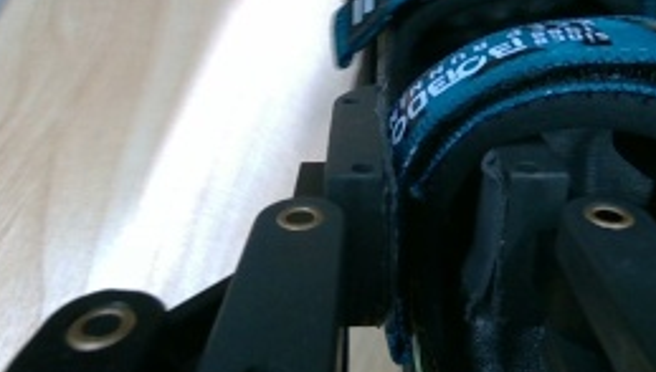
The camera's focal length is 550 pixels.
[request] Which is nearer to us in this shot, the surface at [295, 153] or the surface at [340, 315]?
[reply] It looks like the surface at [340, 315] is nearer.
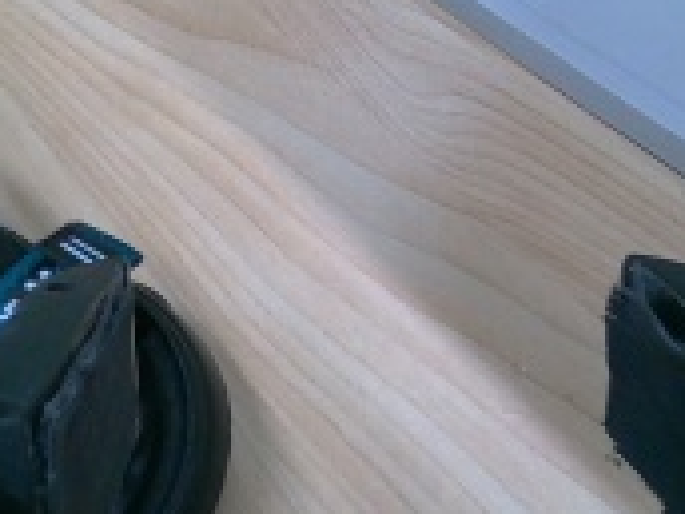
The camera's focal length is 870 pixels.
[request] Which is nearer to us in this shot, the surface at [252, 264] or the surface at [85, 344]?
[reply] It looks like the surface at [85, 344] is nearer.
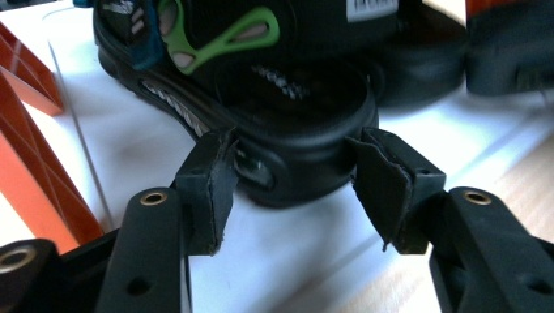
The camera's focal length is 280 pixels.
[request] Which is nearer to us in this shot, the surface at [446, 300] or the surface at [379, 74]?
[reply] It looks like the surface at [446, 300] is nearer.
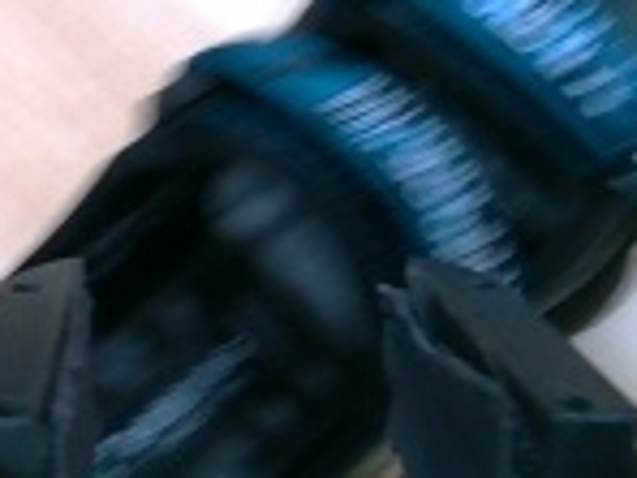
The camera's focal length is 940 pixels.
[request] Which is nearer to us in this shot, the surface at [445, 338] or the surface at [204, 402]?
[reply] It looks like the surface at [445, 338] is nearer.
